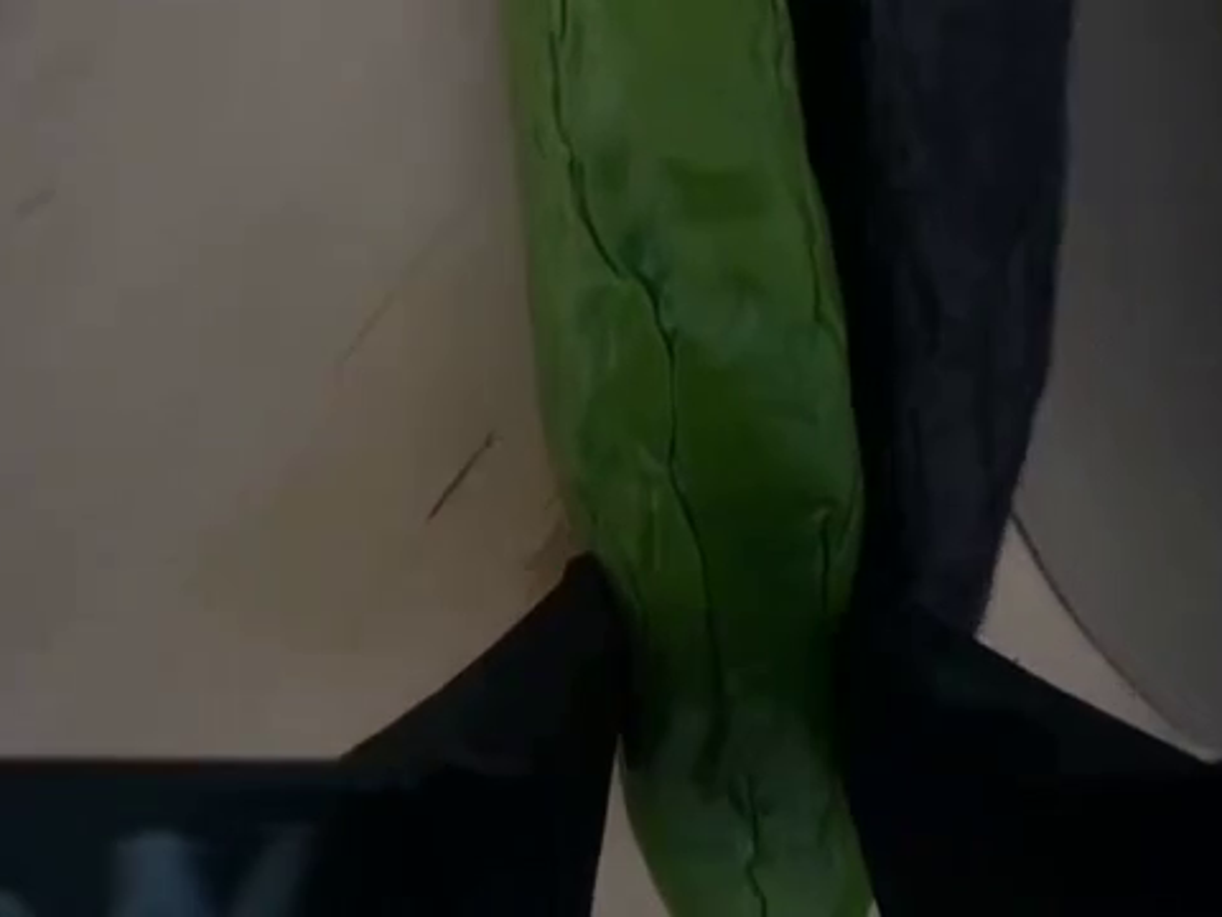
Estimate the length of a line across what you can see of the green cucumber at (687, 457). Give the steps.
Real span ≈ 3.3 cm
Endpoints: (559, 472), (853, 439)
Span in pixels = sqrt((853 - 559)^2 + (472 - 439)^2) = 296 px
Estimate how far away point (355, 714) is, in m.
0.122
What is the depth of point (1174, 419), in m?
0.165
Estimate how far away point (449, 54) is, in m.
0.111
